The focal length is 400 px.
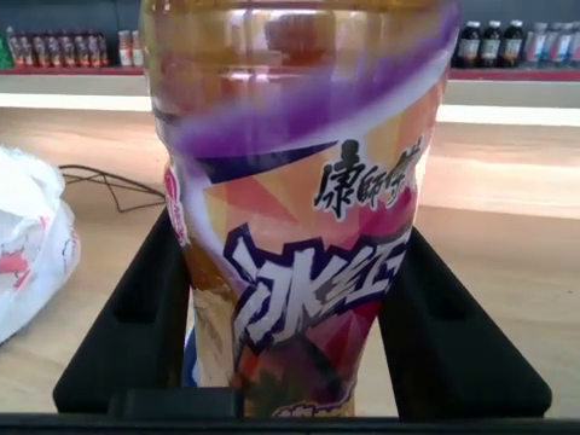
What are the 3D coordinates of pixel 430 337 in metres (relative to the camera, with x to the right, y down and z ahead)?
(0.026, 0.023, 0.078)

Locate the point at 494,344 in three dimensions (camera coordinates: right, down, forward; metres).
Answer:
(0.037, 0.023, 0.076)

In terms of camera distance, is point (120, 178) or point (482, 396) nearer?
point (482, 396)

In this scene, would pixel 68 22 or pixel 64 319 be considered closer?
pixel 64 319

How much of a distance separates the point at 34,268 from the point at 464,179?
0.52m

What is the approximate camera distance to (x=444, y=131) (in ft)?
1.70

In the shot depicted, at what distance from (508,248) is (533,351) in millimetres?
158

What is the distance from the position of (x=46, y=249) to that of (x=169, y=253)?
1.144 ft

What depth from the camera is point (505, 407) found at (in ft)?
0.22

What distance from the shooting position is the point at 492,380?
0.230 ft

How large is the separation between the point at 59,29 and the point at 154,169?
167.6 centimetres

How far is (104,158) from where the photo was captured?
24.53 inches

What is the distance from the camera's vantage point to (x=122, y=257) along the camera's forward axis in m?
0.47

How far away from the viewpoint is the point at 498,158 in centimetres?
52.3

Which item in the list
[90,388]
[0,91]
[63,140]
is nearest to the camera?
[90,388]

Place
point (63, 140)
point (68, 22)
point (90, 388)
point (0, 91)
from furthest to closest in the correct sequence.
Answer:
point (68, 22), point (63, 140), point (0, 91), point (90, 388)

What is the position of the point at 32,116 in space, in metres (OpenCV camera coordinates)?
(-0.416, -0.163, 0.595)

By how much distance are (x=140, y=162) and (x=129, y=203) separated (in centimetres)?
7.7

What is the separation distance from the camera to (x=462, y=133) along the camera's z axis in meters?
0.51

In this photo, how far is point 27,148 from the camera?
0.63 m

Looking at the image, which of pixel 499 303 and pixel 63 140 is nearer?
pixel 499 303

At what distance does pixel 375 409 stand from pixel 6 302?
324 mm

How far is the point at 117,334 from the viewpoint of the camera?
2.84 inches
